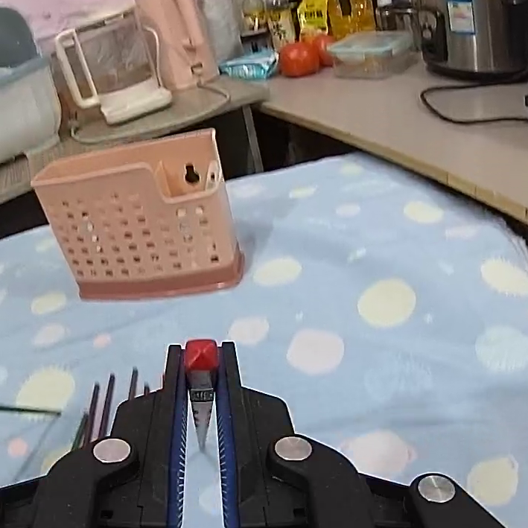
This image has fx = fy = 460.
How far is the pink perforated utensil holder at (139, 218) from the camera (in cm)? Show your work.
True span ≈ 16.1 cm
Edge pixels: (122, 146), (152, 297)
Apparent span = sqrt((152 - 122)^2 + (297 - 146)^2) = 154 px
Distance from the camera = focal length * true span / apparent span = 460 * 16.1 / 154 = 48.1 cm
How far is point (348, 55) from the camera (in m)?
0.83
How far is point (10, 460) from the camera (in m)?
0.33
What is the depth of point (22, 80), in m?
0.77
